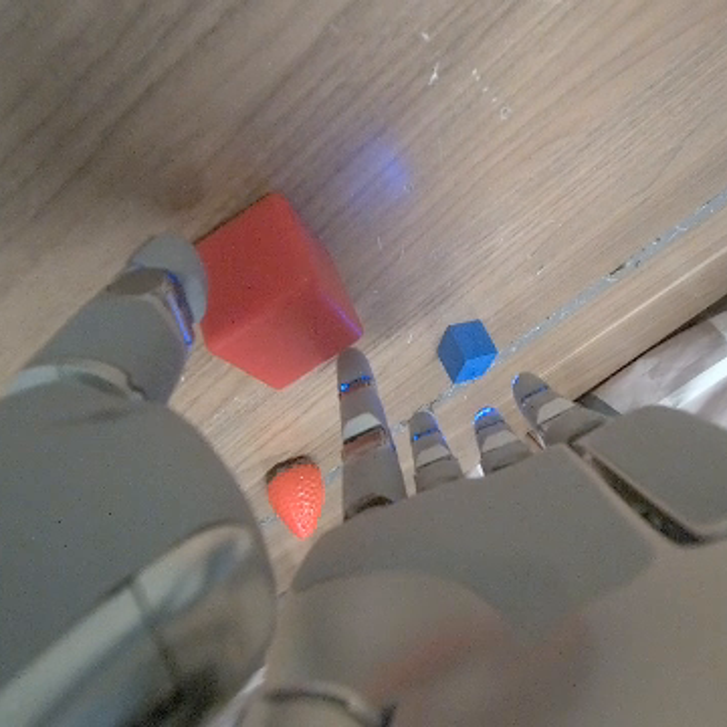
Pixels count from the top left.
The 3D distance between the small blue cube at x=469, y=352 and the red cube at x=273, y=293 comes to 0.152 m.
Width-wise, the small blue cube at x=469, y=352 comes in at 0.034 m.
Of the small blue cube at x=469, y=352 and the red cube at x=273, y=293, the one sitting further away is the small blue cube.
